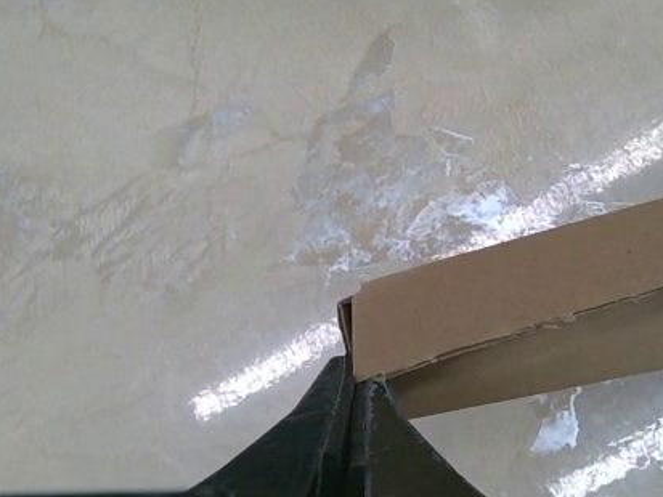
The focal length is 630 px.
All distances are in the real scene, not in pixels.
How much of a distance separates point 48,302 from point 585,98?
0.277 m

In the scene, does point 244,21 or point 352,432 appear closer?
point 352,432

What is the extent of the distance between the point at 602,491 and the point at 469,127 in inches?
6.65

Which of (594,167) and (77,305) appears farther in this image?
(77,305)

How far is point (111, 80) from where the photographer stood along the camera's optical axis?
33.3 centimetres

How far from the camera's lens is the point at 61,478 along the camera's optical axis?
0.313m

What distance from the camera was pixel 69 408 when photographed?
31.7 centimetres

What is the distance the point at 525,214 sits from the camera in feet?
0.890

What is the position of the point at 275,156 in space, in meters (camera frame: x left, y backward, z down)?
(0.026, -0.305, -0.044)

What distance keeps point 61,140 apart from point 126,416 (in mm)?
145

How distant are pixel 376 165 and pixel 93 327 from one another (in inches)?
6.31

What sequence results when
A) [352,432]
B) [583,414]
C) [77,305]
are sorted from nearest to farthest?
[352,432] < [583,414] < [77,305]

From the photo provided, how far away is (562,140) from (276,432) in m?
0.219

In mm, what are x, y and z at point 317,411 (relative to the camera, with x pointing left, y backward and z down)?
(2, -107, 28)

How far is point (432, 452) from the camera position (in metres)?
0.089

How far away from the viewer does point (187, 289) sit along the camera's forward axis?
0.308 metres

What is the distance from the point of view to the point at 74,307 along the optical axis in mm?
323

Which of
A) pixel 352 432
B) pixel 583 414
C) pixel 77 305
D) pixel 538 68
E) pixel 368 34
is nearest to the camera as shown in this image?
pixel 352 432

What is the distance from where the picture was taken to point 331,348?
11.29 inches

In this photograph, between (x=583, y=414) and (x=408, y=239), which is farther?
(x=408, y=239)

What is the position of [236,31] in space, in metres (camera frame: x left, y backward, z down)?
(0.046, -0.319, -0.107)

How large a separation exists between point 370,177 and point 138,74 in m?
0.133

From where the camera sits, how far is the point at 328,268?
0.957 ft
